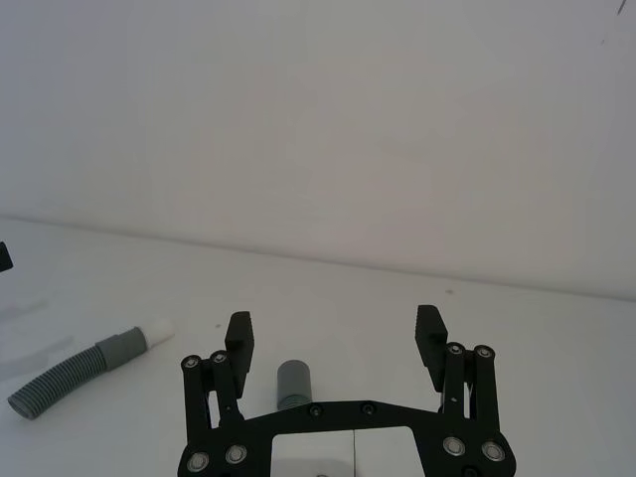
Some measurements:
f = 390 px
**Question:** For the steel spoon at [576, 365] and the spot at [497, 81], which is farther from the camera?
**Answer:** no steel spoon visible

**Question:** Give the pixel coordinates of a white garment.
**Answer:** not in view

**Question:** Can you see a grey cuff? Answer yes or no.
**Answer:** yes

